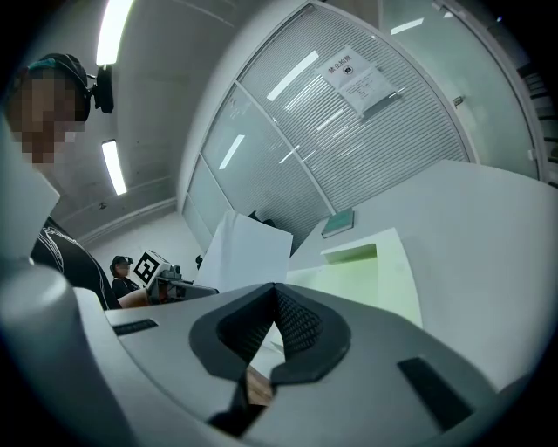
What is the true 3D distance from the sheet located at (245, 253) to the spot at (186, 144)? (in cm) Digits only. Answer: 262.5
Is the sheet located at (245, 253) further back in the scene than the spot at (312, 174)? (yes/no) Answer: no
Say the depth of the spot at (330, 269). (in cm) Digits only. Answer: 41.7
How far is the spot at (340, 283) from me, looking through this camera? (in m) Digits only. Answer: 0.328
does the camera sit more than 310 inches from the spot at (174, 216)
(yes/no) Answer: no
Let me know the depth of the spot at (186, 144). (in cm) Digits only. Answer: 186.5
